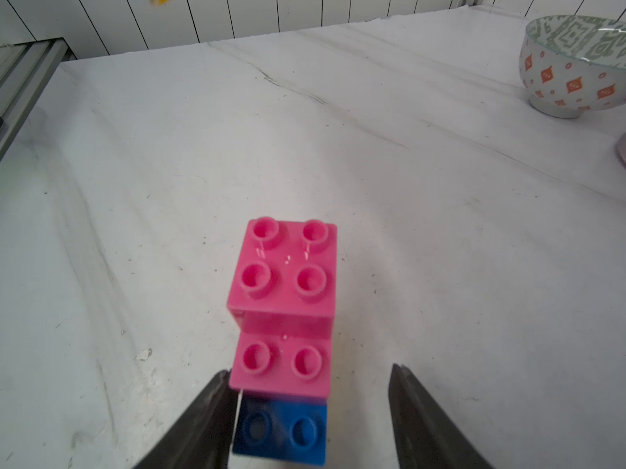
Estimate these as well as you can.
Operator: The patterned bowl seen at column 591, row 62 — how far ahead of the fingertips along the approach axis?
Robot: 18.4 cm.
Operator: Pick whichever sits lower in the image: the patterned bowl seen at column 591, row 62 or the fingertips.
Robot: The fingertips.
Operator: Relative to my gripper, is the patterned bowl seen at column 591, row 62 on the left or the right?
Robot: Right.
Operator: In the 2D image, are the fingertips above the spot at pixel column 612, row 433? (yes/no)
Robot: Yes.
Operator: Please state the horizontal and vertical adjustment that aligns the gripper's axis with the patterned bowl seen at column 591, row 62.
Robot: Right: 22.3 cm; up: 10.9 cm.
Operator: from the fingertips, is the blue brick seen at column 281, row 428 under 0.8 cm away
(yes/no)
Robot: No.
